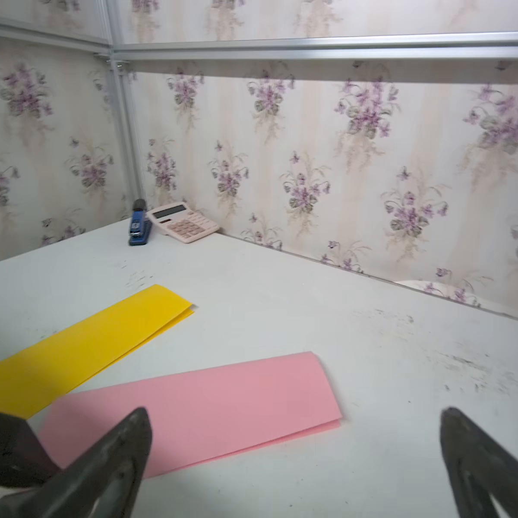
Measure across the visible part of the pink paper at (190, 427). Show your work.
Real size: about 10.0 cm
Edges: (180, 373), (197, 463)
Size in the image = sqrt((197 - 180)^2 + (463 - 373)^2) = 92 px
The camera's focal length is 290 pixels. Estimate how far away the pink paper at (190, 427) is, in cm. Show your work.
Depth = focal length * real size / size in the image = 290 * 10.0 / 92 = 31.5 cm
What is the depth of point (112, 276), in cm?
52.0
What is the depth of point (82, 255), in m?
0.57
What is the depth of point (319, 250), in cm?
71.6
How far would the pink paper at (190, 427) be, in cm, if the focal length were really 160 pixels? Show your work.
Depth = focal length * real size / size in the image = 160 * 10.0 / 92 = 17.4 cm
